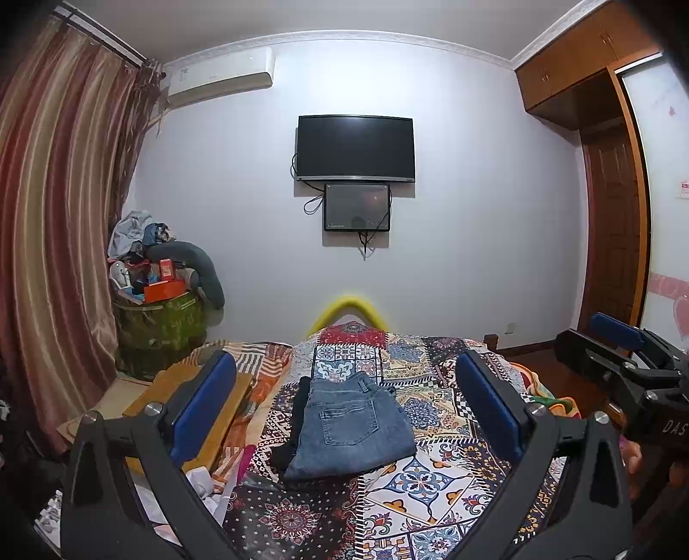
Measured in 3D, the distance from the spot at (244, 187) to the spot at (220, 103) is 2.3 feet.
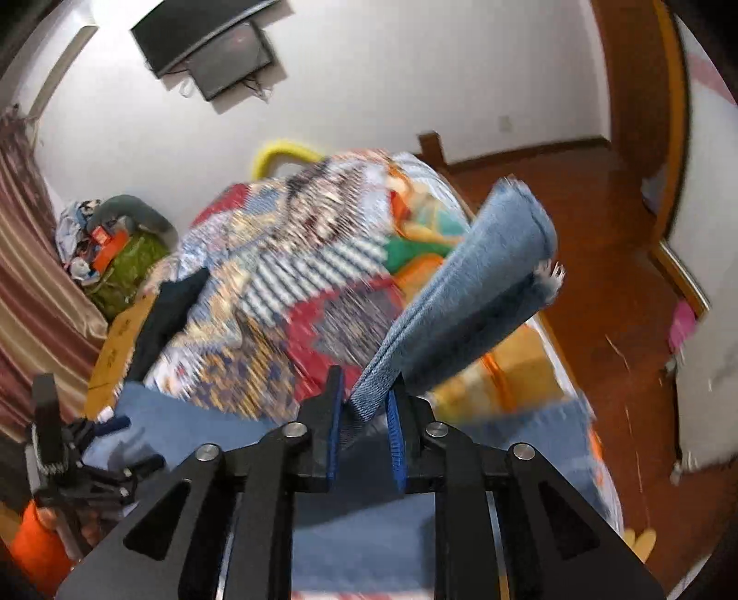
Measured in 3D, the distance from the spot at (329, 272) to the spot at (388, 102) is 4.0 feet.
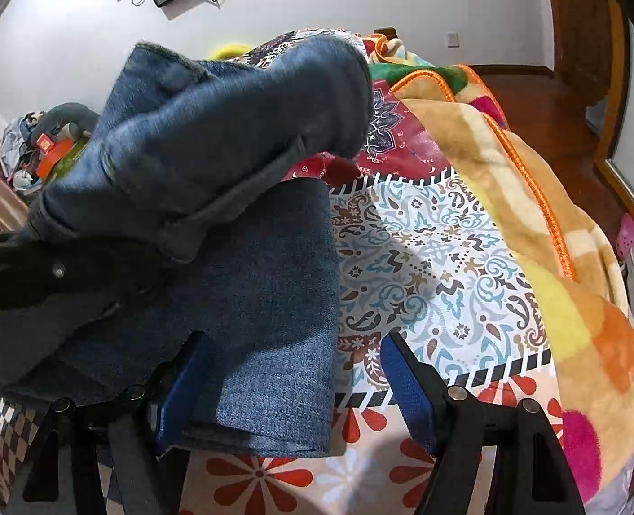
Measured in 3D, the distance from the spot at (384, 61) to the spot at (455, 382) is 1.2 feet.
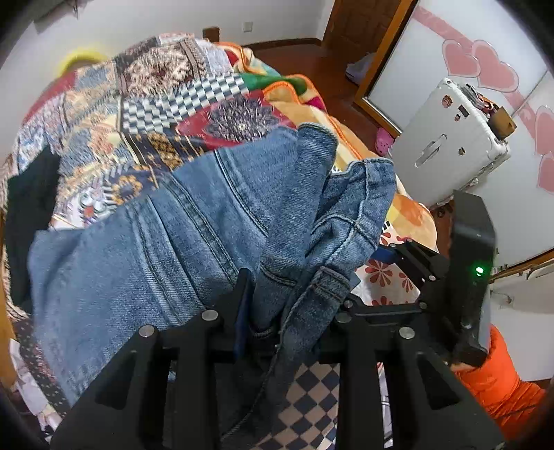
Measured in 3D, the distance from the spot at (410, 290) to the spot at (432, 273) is 0.3 feet.
